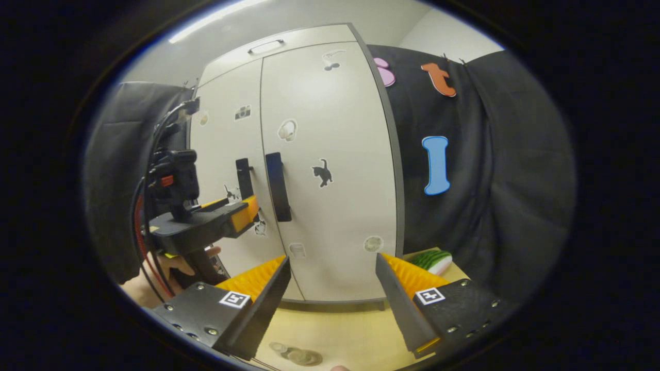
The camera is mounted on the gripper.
Assess if the surface at (449, 115) is at a larger distance from the camera than the surface at (464, 213). Answer: no
In this picture, how far from the camera is the surface at (431, 195), in millimetres? Answer: 655 millimetres
Determine the distance from the surface at (442, 146) to the surface at (293, 203). (Unit: millimetres) Answer: 696 millimetres
Which of these is closer to the viewer: the surface at (442, 146) or the surface at (273, 157)? Answer: the surface at (273, 157)
Estimate the true distance between the surface at (273, 157) and the surface at (449, 115). (Unit: millimetres) Answer: 800 millimetres
I'd like the distance from the camera to the surface at (452, 159). (Unit: millimetres) Answer: 602 millimetres
